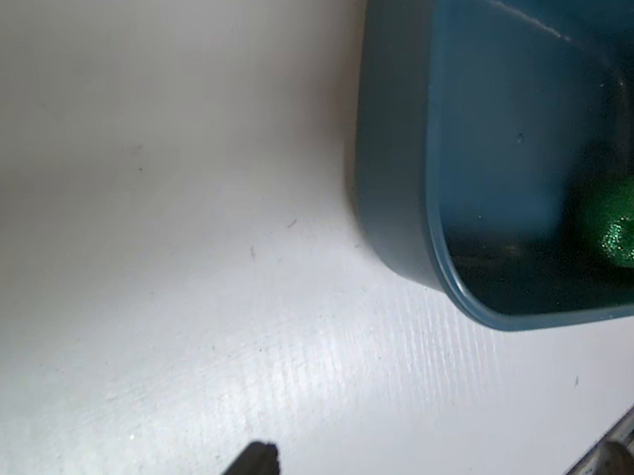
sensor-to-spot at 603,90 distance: 11.7 inches.
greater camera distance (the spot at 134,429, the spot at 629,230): The spot at 629,230.
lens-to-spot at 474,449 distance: 10.2 inches.
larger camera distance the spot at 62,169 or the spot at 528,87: The spot at 528,87.
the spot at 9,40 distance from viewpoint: 6.2 inches.
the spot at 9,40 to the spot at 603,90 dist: 12.3 inches.
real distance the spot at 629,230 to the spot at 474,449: 5.5 inches.
